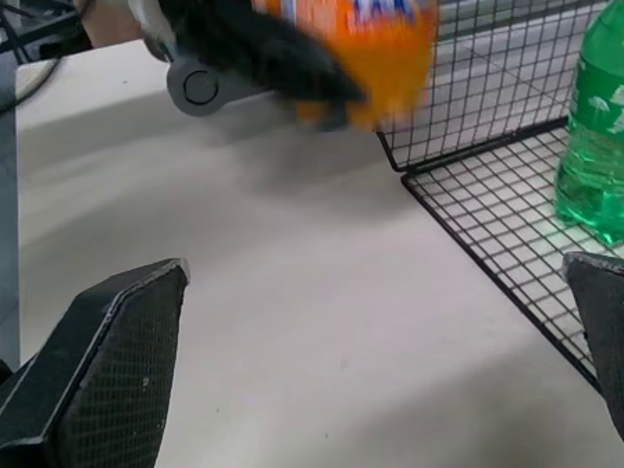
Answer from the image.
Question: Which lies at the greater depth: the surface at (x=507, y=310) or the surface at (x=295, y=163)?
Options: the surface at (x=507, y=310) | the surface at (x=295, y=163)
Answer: the surface at (x=295, y=163)

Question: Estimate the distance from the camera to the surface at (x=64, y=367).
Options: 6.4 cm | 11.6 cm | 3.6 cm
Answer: 6.4 cm

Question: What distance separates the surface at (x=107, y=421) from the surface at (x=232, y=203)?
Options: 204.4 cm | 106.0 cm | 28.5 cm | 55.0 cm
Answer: 28.5 cm

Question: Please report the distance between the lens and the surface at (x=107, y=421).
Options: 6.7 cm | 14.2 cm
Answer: 6.7 cm

